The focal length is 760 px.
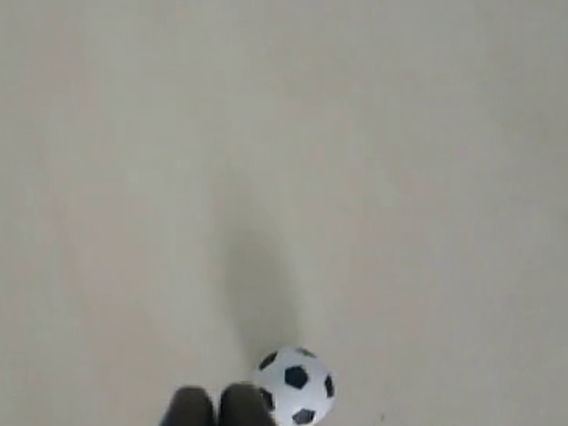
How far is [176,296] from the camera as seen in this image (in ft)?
1.19

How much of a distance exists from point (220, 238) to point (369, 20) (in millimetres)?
161

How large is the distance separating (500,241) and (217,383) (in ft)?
0.55

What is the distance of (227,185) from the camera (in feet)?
1.27

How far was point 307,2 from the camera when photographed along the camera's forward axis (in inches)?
17.40

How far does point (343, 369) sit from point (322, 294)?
37 mm

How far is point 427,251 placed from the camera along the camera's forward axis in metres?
0.40

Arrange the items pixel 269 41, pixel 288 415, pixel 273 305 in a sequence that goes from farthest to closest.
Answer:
1. pixel 269 41
2. pixel 273 305
3. pixel 288 415

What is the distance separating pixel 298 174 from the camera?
1.313 ft

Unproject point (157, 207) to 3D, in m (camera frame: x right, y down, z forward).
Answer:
(-0.062, -0.003, 0.375)

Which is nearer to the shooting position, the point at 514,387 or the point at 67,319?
the point at 67,319

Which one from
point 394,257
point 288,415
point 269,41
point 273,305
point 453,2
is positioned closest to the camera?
point 288,415

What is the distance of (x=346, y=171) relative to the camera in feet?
1.34

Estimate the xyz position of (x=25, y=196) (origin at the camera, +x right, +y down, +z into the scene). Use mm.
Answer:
(-124, -8, 362)

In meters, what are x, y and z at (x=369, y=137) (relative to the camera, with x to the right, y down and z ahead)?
(0.046, -0.040, 0.418)

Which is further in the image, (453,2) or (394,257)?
(453,2)

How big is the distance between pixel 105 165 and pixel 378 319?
0.510 ft

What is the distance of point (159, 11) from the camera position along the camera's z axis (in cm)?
41.8

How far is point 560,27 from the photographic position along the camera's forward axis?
47.8 cm

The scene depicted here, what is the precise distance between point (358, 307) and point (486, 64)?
169 millimetres

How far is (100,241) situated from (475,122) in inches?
8.55

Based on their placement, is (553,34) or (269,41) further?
(553,34)

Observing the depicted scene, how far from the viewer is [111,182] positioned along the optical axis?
37.5cm
